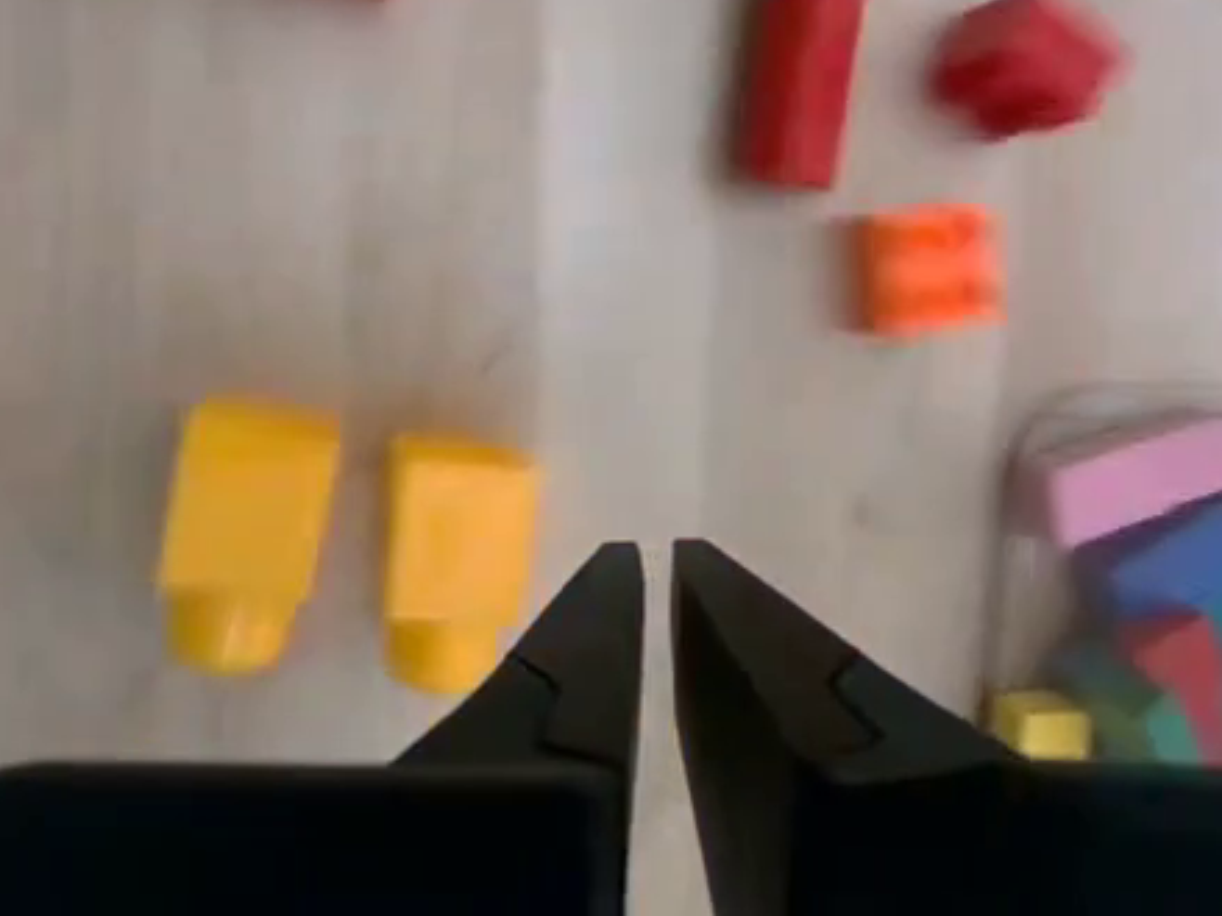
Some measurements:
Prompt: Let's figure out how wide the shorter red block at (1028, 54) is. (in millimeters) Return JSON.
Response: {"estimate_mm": 42}

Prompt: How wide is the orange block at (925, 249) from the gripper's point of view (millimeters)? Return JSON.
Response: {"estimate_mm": 36}

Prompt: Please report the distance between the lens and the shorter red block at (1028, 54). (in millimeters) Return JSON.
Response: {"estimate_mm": 218}

